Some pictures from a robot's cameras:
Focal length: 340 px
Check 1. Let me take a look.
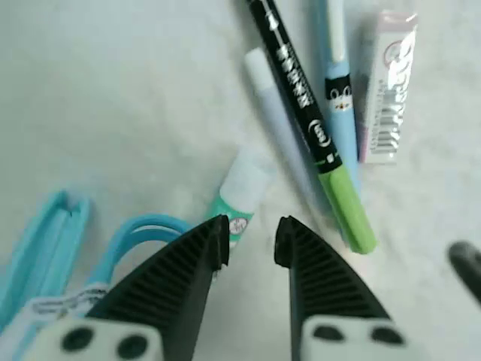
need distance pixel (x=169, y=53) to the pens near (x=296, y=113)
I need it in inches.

2.7 inches

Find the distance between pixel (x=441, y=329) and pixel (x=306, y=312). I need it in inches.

6.7 inches

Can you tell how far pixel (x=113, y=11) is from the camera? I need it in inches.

6.3 inches

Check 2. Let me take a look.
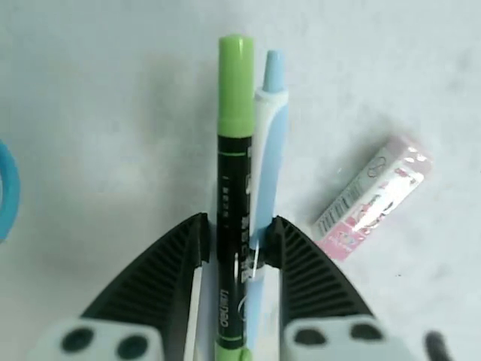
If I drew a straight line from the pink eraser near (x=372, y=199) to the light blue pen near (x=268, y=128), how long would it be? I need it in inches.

2.6 inches

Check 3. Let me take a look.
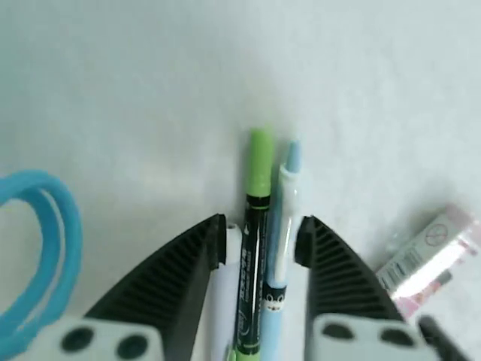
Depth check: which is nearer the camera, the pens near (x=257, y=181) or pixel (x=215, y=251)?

pixel (x=215, y=251)

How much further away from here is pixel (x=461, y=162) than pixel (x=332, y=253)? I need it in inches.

1.7 inches

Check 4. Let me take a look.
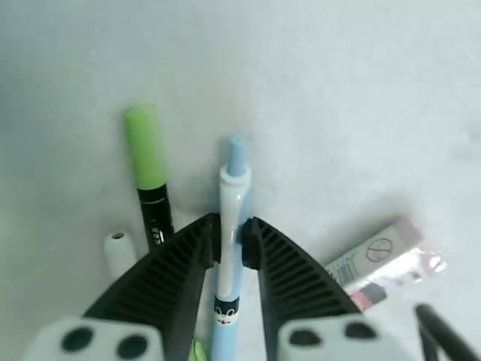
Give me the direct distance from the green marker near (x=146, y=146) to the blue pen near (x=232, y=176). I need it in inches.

1.3 inches

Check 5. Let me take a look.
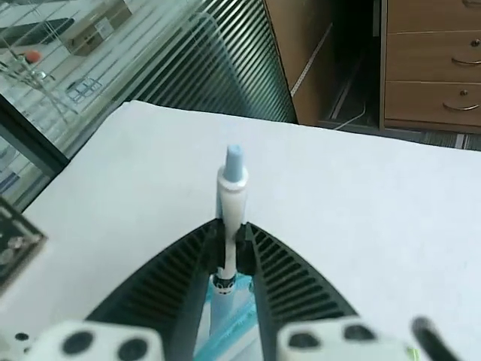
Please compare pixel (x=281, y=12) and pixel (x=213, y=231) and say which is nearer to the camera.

pixel (x=213, y=231)

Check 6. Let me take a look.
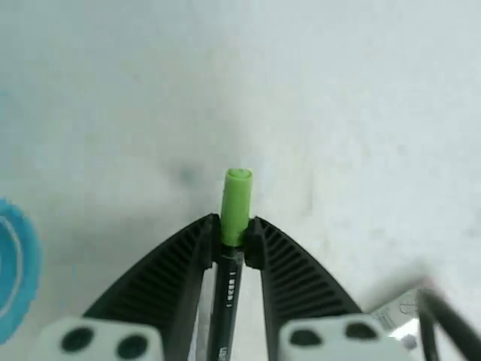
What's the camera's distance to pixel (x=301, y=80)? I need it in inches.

5.8 inches

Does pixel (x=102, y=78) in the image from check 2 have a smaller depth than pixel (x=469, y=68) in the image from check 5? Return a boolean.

true

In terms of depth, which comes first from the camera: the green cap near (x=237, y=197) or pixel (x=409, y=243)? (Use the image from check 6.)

the green cap near (x=237, y=197)

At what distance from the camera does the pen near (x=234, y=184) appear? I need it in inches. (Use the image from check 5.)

4.8 inches

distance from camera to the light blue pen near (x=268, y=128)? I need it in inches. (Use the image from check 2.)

4.8 inches

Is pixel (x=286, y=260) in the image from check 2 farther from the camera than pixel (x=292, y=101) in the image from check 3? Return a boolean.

false

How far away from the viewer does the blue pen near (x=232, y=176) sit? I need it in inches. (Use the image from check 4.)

5.1 inches

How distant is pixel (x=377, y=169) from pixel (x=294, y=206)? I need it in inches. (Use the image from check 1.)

1.9 inches

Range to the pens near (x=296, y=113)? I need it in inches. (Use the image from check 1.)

6.2 inches

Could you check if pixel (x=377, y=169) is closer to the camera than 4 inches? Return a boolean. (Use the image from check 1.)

false

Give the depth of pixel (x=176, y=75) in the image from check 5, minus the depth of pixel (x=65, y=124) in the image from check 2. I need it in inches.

30.2 inches

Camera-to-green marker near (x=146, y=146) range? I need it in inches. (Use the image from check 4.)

5.0 inches

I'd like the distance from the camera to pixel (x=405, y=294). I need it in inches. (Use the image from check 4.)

6.1 inches

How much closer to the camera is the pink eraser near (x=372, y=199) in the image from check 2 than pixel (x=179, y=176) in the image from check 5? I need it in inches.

15.6 inches

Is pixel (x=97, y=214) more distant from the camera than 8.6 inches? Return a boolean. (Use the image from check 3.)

false

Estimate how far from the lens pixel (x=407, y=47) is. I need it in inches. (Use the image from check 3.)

5.4 inches

